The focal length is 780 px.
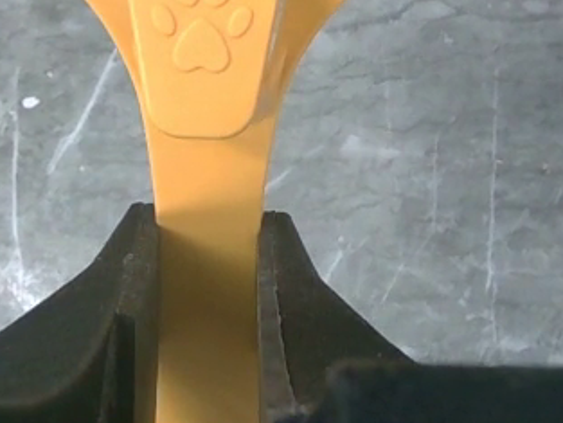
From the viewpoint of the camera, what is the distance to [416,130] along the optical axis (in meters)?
0.319

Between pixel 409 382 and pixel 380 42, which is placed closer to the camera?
pixel 409 382

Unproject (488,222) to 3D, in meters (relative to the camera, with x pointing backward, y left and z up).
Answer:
(-0.319, -0.082, -0.004)

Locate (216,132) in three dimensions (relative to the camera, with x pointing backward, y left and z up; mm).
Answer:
(-112, 9, 12)

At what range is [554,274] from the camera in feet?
1.043

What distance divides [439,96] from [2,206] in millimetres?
198

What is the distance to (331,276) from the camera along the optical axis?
331 millimetres

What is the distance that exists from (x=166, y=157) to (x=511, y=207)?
226 millimetres

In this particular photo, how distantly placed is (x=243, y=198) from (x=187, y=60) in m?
0.027

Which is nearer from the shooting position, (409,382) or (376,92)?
(409,382)

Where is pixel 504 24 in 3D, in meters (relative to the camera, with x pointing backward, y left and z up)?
(-0.309, -0.089, 0.075)

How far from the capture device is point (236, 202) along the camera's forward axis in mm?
125

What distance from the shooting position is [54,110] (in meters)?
0.340

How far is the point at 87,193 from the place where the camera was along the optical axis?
0.342 m

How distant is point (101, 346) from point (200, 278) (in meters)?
0.048

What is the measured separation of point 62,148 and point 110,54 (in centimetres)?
4.7

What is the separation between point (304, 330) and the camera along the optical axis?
3.51 inches

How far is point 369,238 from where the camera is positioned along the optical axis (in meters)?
0.326

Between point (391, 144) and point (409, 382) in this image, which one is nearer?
point (409, 382)

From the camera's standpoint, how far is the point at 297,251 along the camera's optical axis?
0.119 metres

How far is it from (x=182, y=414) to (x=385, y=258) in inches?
7.77
